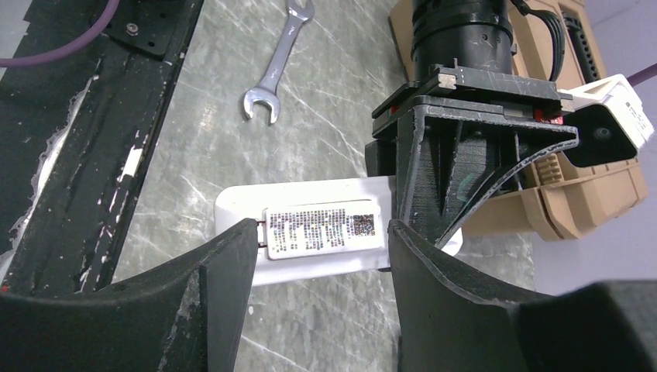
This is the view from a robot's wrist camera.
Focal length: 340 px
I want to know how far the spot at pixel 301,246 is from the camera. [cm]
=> 15.6 centimeters.
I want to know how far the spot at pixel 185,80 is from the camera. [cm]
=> 37.7 centimeters.
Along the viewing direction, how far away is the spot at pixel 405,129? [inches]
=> 6.5 inches.
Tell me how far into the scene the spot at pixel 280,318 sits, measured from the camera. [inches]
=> 14.7 inches.
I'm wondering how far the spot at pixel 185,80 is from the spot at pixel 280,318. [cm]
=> 28.7 centimeters.
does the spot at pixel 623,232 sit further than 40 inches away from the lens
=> No.
